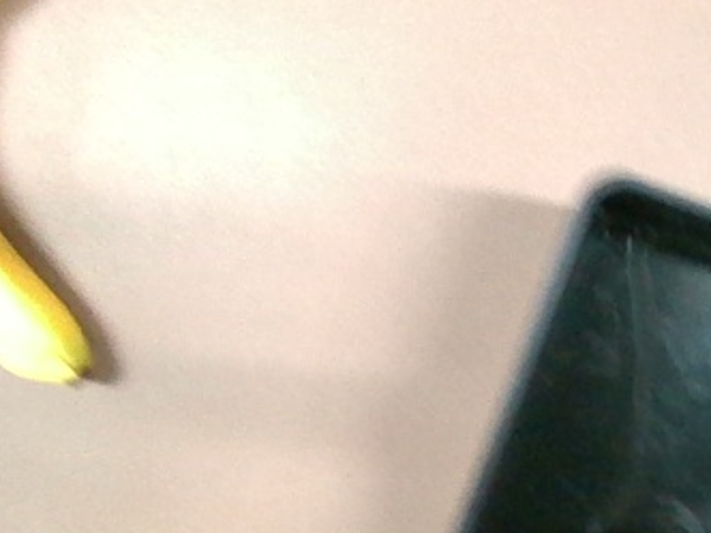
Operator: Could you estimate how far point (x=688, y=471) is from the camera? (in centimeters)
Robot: 35.0cm.
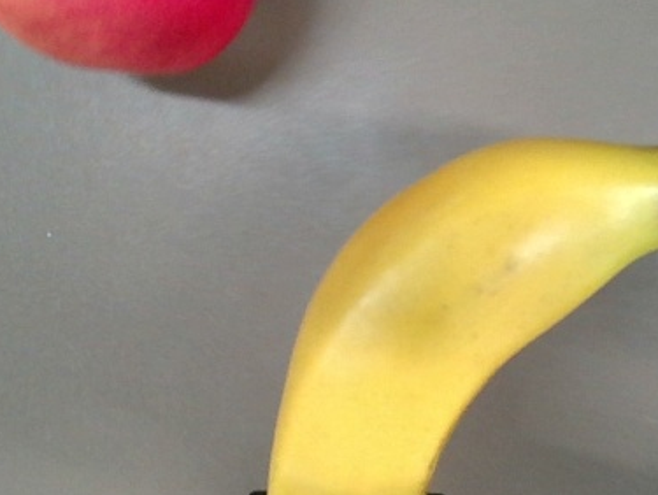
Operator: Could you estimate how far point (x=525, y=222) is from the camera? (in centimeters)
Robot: 11.5cm.
